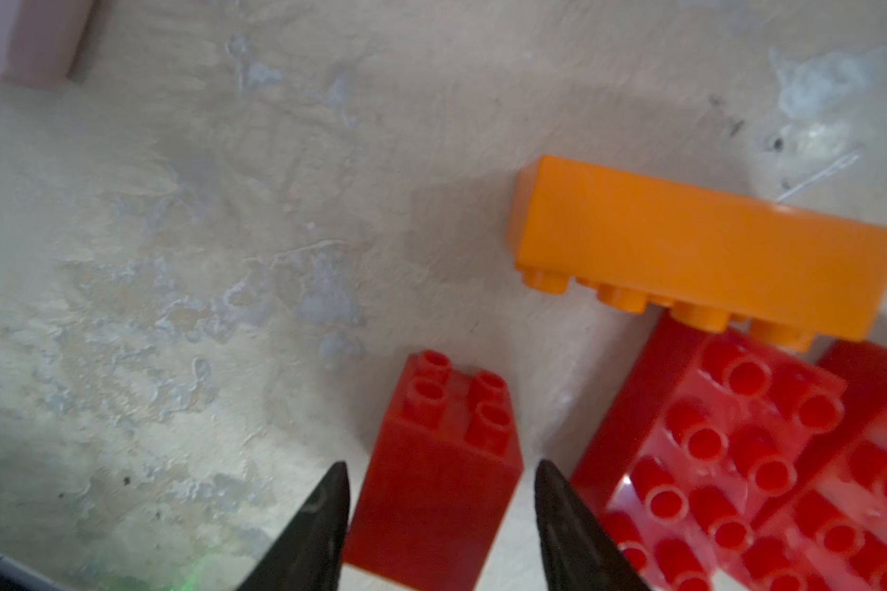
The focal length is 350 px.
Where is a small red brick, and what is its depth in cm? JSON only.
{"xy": [435, 493], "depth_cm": 7.8}
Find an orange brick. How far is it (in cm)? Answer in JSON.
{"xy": [705, 248], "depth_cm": 6.3}
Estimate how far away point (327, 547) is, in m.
0.066
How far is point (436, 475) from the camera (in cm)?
7.7
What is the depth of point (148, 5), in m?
0.094
